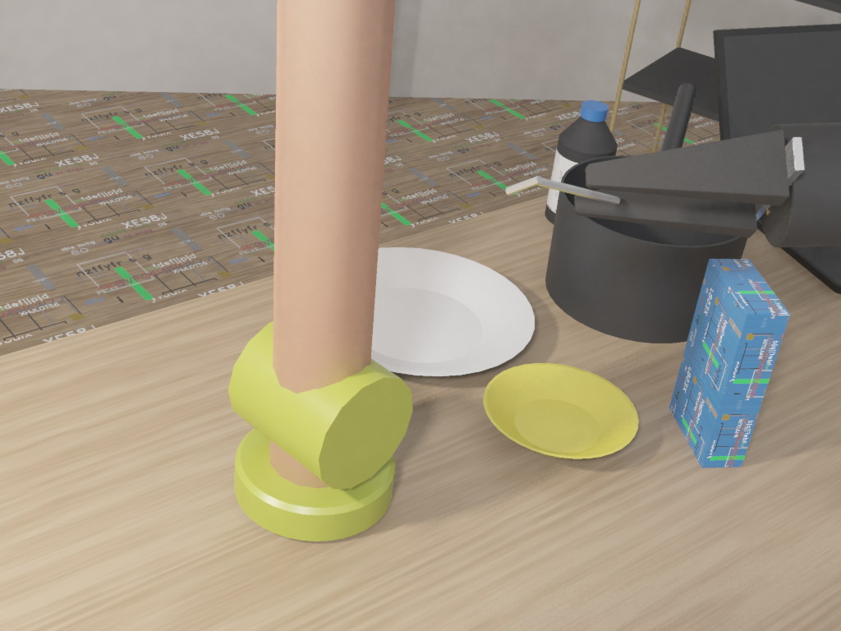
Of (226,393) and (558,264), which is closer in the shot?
(226,393)

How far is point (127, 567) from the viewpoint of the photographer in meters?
0.942

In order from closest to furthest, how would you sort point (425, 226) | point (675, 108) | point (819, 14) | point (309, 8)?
1. point (309, 8)
2. point (675, 108)
3. point (425, 226)
4. point (819, 14)

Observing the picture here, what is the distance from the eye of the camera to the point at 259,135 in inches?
134.92

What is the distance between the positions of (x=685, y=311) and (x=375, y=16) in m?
0.596

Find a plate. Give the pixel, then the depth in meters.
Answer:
(560, 411), 1.159 meters

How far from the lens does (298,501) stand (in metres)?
0.971

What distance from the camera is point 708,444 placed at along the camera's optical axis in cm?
110.3

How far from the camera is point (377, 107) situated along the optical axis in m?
0.819

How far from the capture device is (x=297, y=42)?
787 mm

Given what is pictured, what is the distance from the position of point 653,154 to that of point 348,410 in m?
0.293

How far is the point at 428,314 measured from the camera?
1273mm

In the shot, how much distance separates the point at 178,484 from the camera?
102.5cm

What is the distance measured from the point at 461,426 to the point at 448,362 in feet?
0.294

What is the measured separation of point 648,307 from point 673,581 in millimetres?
343

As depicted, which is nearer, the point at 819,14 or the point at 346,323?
the point at 346,323

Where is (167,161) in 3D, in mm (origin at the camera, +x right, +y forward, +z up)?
(-652, 3241, 397)

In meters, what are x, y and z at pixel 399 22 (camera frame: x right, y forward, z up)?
(-0.060, 3.627, 0.844)
